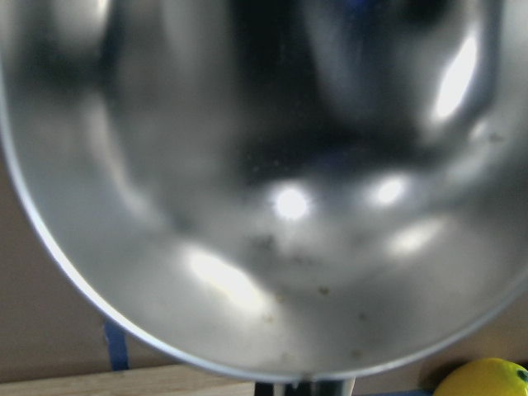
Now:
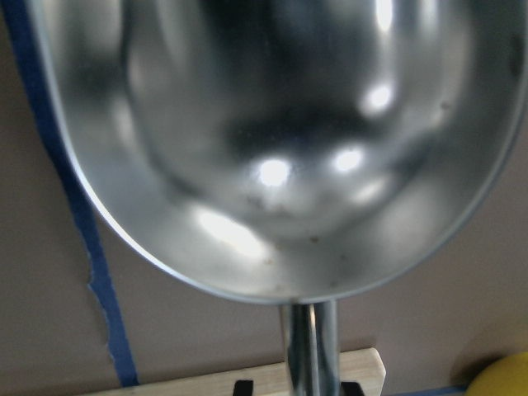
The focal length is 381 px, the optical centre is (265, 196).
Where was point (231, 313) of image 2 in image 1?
hidden
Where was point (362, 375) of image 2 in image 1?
hidden
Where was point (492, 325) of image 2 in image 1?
hidden
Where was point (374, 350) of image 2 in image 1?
hidden
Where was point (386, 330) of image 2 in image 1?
hidden
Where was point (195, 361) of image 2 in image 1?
hidden
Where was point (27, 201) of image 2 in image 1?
hidden
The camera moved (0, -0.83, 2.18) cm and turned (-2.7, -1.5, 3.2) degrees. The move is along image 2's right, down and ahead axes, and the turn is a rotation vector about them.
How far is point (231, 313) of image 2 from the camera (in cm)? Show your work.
Same point in image 1: hidden, so can't triangulate
Depth by eye ≈ 18.2 cm
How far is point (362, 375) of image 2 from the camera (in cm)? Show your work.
Same point in image 1: hidden, so can't triangulate
Depth by eye ≈ 21.2 cm
